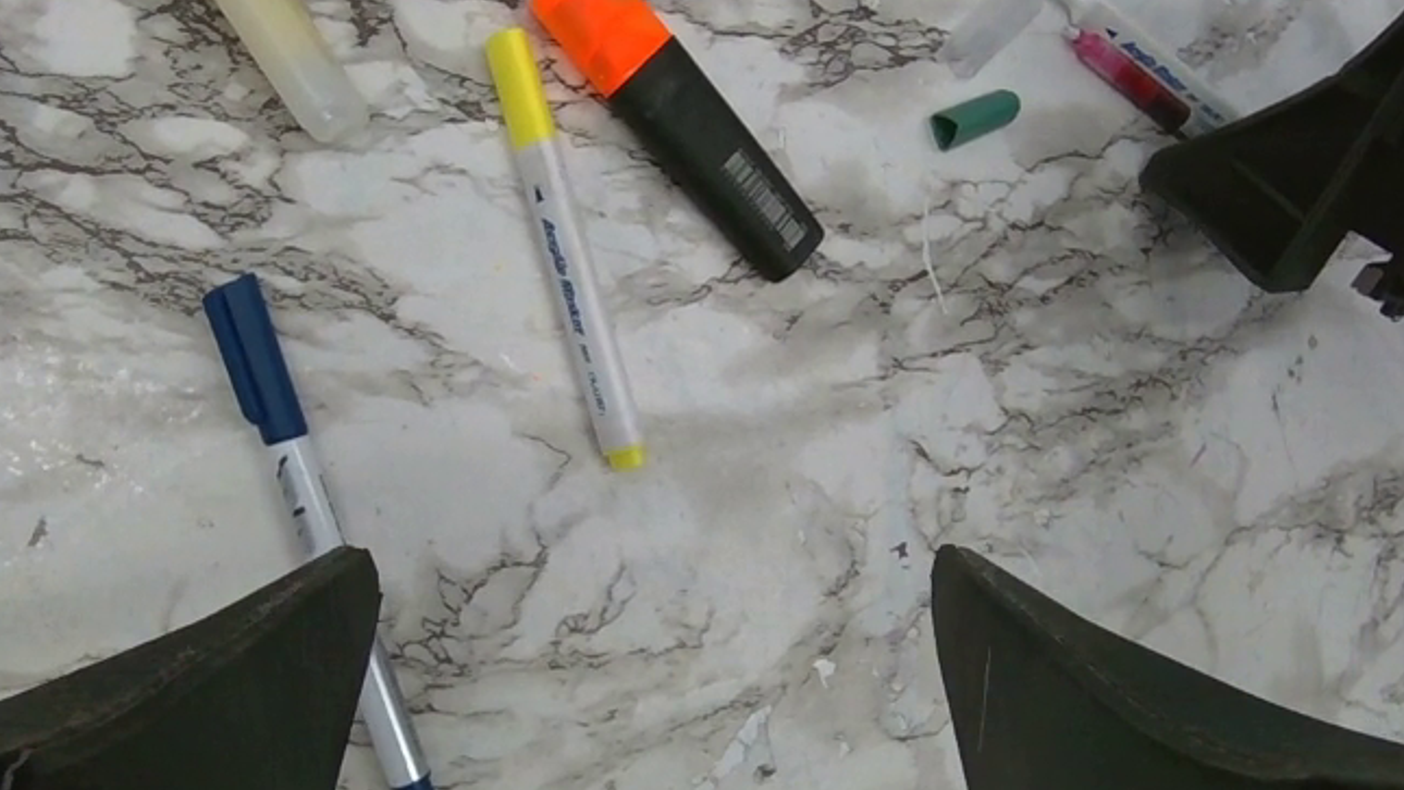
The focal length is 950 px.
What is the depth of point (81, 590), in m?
0.22
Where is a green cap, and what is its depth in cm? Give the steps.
Position in the image: (980, 116)
Opposite edges: (932, 134), (1020, 102)
Size in pixels = √((1020 − 932)² + (134 − 102)²) = 94 px
Physical size ≈ 3.3 cm
Distance from the camera = focal length × physical size ÷ size in pixels = 950 × 3.3 ÷ 94 = 33.4 cm
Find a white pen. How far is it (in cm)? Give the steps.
Position in the image: (508, 51)
Opposite edges: (502, 31), (627, 468)
Size in pixels = √((627 − 502)² + (468 − 31)²) = 455 px
Physical size ≈ 12.2 cm
Distance from the camera = focal length × physical size ÷ size in pixels = 950 × 12.2 ÷ 455 = 25.5 cm
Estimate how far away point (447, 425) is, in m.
0.25
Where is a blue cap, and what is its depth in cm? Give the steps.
Position in the image: (231, 301)
Opposite edges: (226, 283), (281, 440)
Size in pixels = √((281 − 226)² + (440 − 283)²) = 166 px
Physical size ≈ 3.9 cm
Distance from the camera = focal length × physical size ÷ size in pixels = 950 × 3.9 ÷ 166 = 22.3 cm
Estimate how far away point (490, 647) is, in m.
0.26
